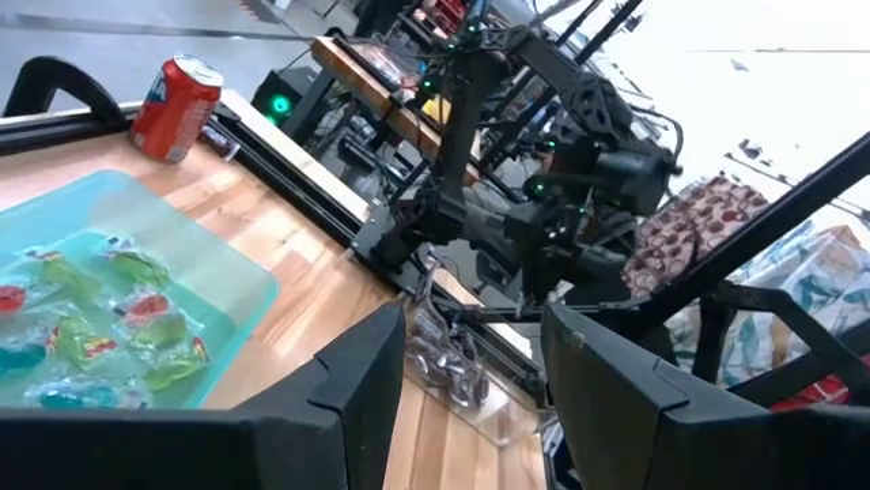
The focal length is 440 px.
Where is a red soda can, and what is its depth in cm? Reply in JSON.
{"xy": [182, 97], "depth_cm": 49.7}
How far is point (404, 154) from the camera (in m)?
3.405
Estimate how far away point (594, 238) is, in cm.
49.8
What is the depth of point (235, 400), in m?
0.395
